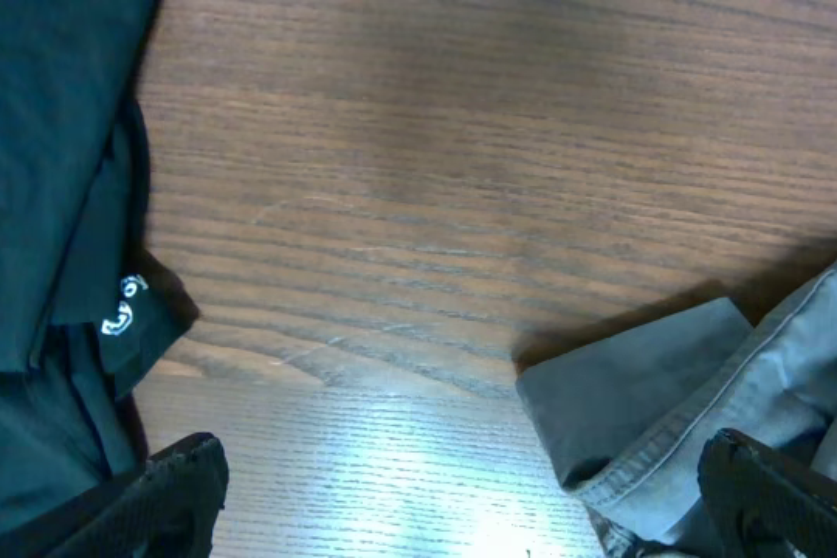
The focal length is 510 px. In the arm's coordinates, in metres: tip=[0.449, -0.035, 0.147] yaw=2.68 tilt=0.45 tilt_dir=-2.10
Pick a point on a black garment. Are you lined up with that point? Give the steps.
Black garment: at (75, 326)
Going straight down, the gripper lands at: (454, 343)
Error right in the picture ~ -0.177 m
Error up in the picture ~ 0.009 m
Picture right, in the arm's axes = (cos(yaw), sin(yaw)) = (cos(2.68), sin(2.68)) = (-0.895, 0.445)
Picture up, in the arm's axes = (-sin(yaw), cos(yaw)) = (-0.445, -0.895)
Move = error right * picture right + error up * picture up = -0.177 * (-0.895, 0.445) + 0.009 * (-0.445, -0.895) = (0.154, -0.087) m
Target = tip + move = (0.449, -0.035) + (0.154, -0.087) = (0.603, -0.122) m
Length of the move = sqrt(0.154**2 + (-0.087)**2) = 0.177 m
Lined up (within 0.02 m)? 0.177 >= 0.02, so no
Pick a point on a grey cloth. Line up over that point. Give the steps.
Grey cloth: at (836, 378)
Going straight down, the gripper lands at: (454, 343)
Error right in the picture ~ 0.178 m
Error up in the picture ~ -0.013 m
Picture right, in the arm's axes = (cos(yaw), sin(yaw)) = (cos(2.68), sin(2.68)) = (-0.895, 0.445)
Picture up, in the arm's axes = (-sin(yaw), cos(yaw)) = (-0.445, -0.895)
Move = error right * picture right + error up * picture up = 0.178 * (-0.895, 0.445) + (-0.013) * (-0.445, -0.895) = (-0.154, 0.091) m
Target = tip + move = (0.449, -0.035) + (-0.154, 0.091) = (0.295, 0.056) m
Length of the move = sqrt((-0.154)**2 + 0.091**2) = 0.179 m
Already lined up (within 0.02 m)? 0.179 >= 0.02, so no
